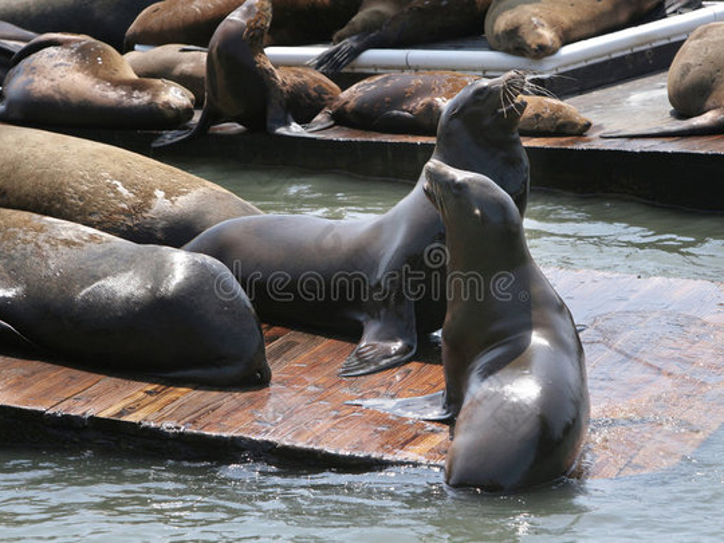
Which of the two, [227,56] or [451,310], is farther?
[227,56]

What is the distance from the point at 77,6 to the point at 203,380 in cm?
1911

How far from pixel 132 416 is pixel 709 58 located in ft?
29.5

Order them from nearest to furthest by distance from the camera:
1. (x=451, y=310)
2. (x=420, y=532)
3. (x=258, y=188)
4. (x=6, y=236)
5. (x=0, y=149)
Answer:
(x=420, y=532) → (x=451, y=310) → (x=6, y=236) → (x=0, y=149) → (x=258, y=188)

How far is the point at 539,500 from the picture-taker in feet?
24.1

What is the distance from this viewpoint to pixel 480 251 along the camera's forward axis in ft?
27.2

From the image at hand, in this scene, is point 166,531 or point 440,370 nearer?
point 166,531

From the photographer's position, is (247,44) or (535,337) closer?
(535,337)

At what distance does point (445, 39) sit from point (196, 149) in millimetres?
3483

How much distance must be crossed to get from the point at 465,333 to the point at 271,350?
200 centimetres

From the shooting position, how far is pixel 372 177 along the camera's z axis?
18625mm

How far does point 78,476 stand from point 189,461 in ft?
1.30

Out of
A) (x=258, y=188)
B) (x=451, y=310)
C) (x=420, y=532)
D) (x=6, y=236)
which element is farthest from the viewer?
(x=258, y=188)

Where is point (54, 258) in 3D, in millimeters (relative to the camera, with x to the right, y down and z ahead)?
(-1234, -54, 10067)

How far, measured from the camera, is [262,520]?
24.0ft

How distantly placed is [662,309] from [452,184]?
8.92 ft

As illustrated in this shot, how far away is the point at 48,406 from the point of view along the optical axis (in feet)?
29.6

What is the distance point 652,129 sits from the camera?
16899mm

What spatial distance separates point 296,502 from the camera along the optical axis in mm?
7641

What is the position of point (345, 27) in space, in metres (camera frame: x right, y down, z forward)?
(-0.15, -2.26, 23.19)

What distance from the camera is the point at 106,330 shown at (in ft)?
31.5

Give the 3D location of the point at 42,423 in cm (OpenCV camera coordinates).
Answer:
(-115, 54, 900)

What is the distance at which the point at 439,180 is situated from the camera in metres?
8.41
